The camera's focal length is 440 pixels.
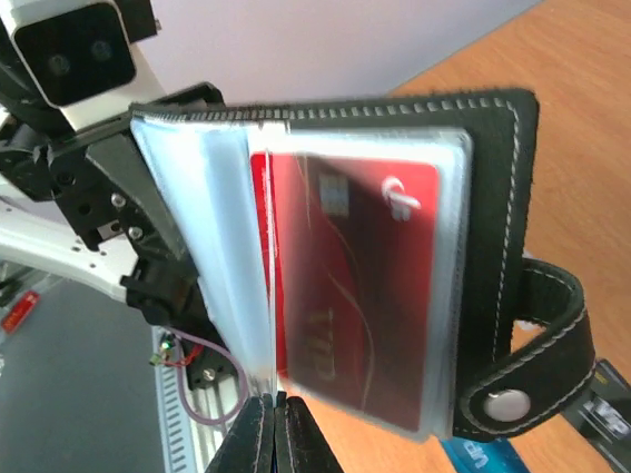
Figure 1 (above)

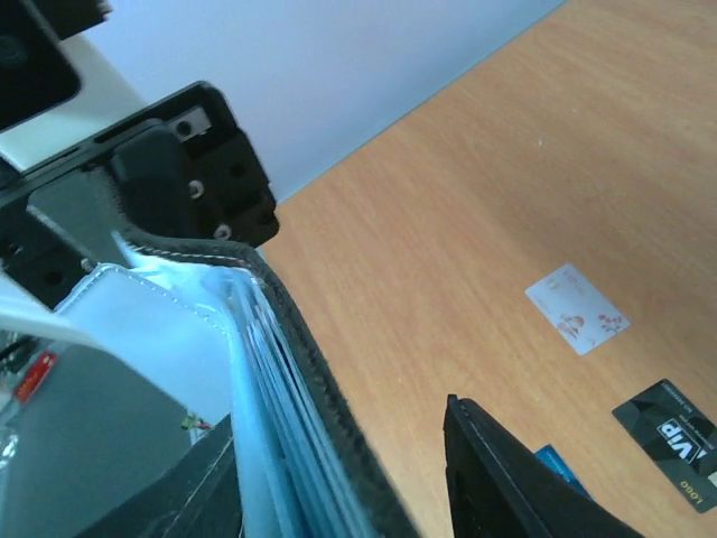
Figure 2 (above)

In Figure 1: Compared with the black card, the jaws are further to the left in the image.
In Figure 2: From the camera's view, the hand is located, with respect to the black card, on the left.
